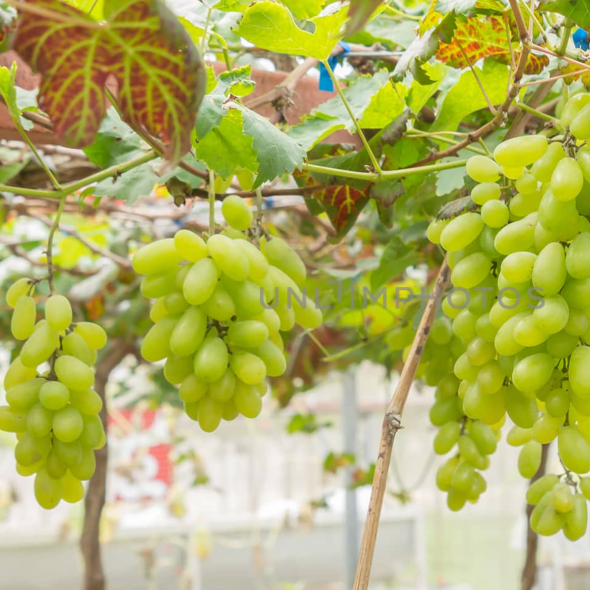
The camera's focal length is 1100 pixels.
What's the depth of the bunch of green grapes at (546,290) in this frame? In this image, the depth of the bunch of green grapes at (546,290) is roughly 64.4 centimetres.
